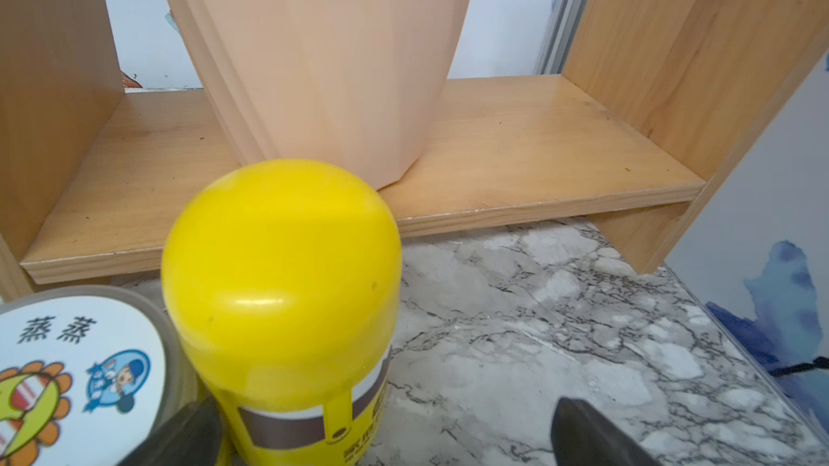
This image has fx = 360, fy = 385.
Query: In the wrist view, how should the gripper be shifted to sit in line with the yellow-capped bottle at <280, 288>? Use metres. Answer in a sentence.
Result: Move 0.024 m left and 0.033 m up to align with the yellow-capped bottle at <280, 288>.
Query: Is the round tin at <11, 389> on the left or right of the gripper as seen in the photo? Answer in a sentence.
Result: I'm going with left.
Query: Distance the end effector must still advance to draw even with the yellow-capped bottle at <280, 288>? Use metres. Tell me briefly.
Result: 0.011 m.
